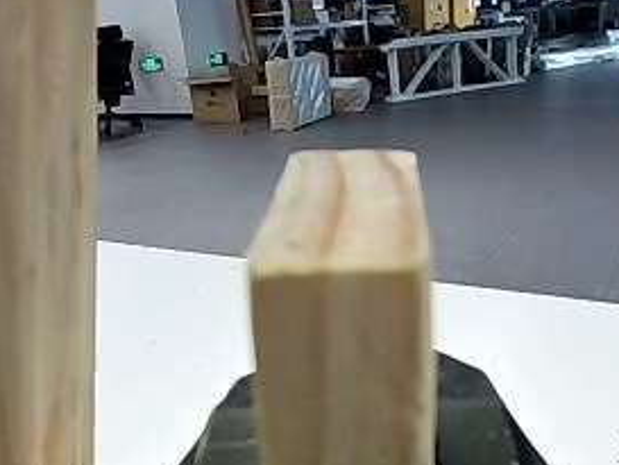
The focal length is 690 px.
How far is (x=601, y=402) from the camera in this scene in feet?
0.85

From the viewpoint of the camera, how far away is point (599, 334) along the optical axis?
1.019 ft

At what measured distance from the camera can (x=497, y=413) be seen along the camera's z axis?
7.1 centimetres

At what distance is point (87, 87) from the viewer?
0.258 feet
